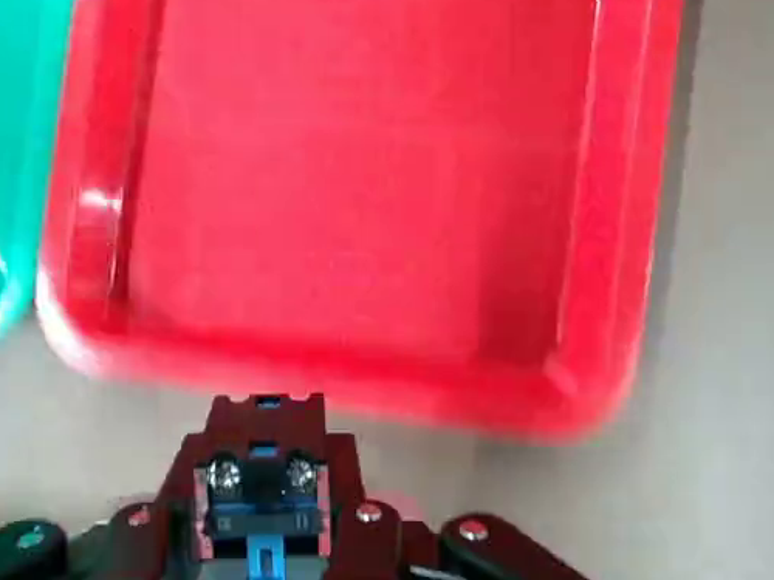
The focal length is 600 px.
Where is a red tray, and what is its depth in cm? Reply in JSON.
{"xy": [358, 163], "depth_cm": 28.6}
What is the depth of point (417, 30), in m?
0.286
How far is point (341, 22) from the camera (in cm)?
28.9
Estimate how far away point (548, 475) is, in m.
0.277
